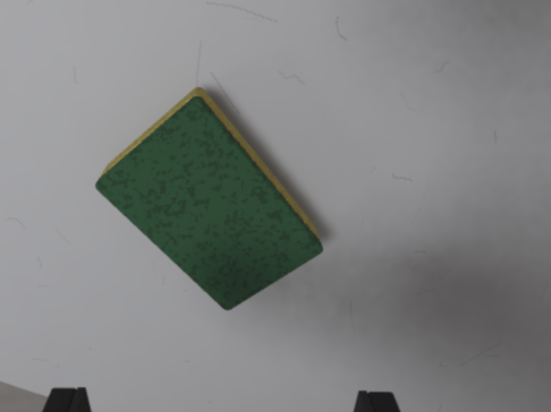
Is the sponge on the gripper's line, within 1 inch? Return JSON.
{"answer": true}
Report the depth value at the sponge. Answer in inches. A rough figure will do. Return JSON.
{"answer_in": 8}
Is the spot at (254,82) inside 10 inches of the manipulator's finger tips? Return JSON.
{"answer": true}
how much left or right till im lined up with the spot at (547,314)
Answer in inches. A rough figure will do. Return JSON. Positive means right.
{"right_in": 8}
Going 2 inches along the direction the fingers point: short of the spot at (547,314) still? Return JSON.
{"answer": true}
